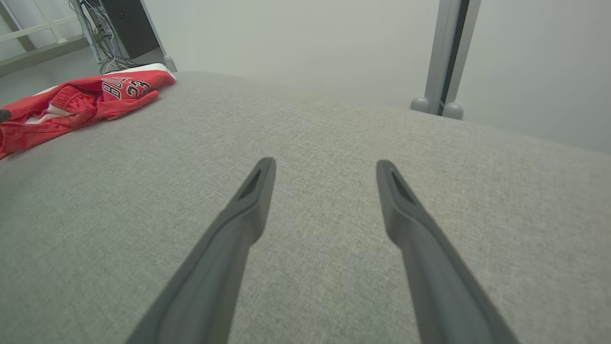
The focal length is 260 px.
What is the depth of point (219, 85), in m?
0.424
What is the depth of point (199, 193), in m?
0.211
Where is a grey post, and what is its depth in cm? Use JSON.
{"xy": [449, 39], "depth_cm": 48.5}
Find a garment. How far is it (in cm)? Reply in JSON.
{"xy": [73, 102], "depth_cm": 31.3}
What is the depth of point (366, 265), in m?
0.153
